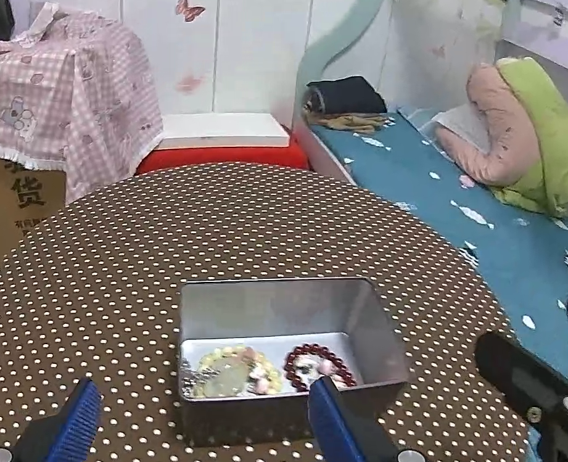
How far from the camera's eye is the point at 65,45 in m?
0.844

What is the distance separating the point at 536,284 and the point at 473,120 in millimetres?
816

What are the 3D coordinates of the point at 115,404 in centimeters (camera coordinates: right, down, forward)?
(-12.1, 12.6, 23.8)

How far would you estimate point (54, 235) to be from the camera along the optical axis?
38.5 centimetres

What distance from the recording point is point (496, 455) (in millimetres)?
244

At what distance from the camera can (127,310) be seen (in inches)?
12.35

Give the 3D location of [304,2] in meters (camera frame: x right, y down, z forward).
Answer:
(0.143, -1.026, 1.498)

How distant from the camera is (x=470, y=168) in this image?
1.443 meters

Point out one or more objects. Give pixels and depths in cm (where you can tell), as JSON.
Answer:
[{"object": "pink checked cloth", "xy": [46, 90], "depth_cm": 75.9}, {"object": "round brown polka-dot table", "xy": [114, 275], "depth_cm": 34.7}, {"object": "yellow-green bead bracelet", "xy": [231, 371]}, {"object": "open metal tin", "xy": [376, 334], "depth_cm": 27.1}, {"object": "dark red bead bracelet", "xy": [321, 364]}]

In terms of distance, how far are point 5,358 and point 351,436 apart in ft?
0.988

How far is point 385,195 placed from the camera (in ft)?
3.886

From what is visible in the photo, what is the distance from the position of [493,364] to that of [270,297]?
191mm

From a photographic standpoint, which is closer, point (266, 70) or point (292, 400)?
point (292, 400)

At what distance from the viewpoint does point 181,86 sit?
159.6cm

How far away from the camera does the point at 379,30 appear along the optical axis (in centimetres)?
162.9

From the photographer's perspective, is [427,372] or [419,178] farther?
[419,178]

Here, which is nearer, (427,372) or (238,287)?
(238,287)

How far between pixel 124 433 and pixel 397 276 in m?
0.315
